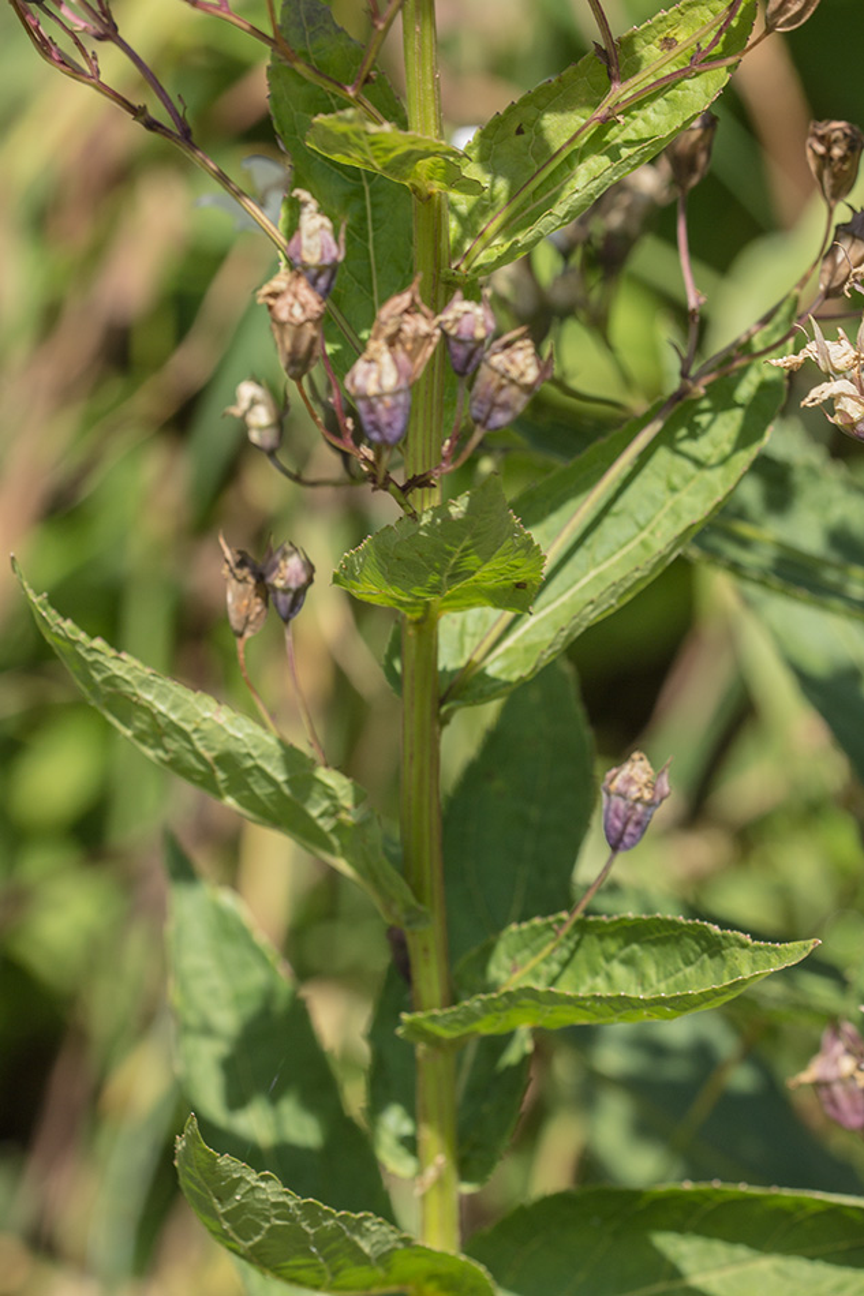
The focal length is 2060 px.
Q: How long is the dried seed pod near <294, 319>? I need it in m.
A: roughly 0.012 m
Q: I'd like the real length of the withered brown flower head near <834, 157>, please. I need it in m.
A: roughly 0.010 m
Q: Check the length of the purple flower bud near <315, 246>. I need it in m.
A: roughly 0.012 m
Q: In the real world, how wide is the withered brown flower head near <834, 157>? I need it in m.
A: roughly 0.007 m
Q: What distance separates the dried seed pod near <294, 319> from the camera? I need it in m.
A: roughly 0.227 m
